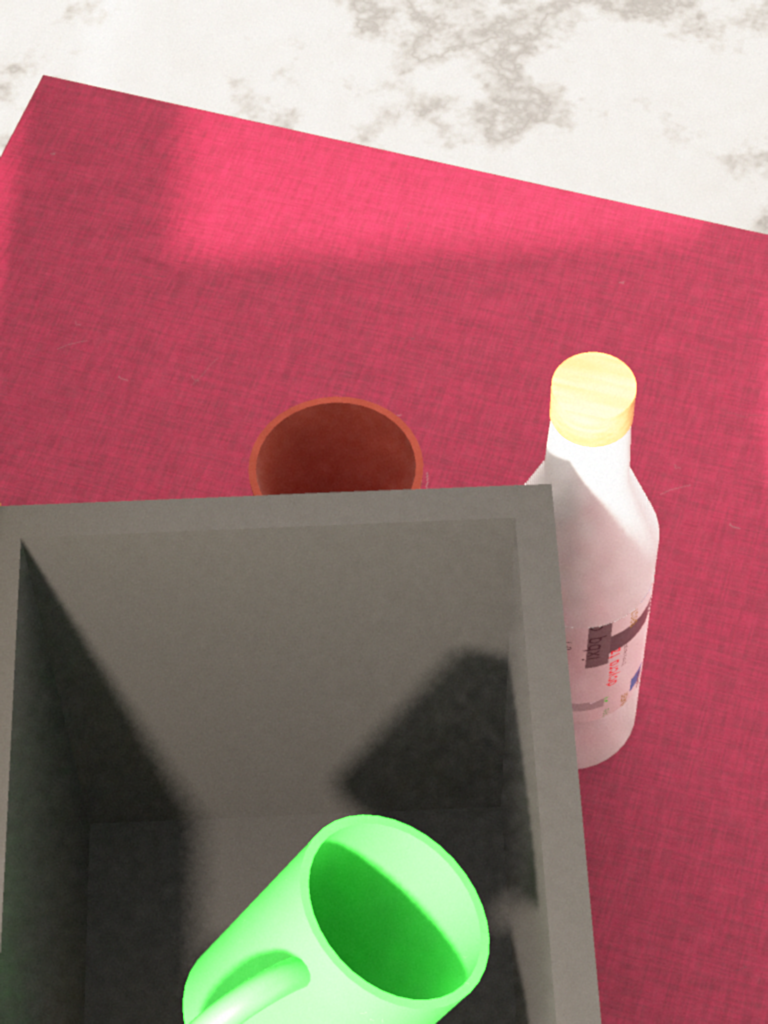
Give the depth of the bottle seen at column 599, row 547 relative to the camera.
95.4 centimetres.

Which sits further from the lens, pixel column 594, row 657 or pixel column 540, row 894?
Pixel column 594, row 657.

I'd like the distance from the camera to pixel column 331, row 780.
104.4 centimetres.

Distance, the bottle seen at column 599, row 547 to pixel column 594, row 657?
6.8 centimetres.

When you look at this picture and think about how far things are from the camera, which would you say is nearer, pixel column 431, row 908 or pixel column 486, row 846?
Pixel column 431, row 908.

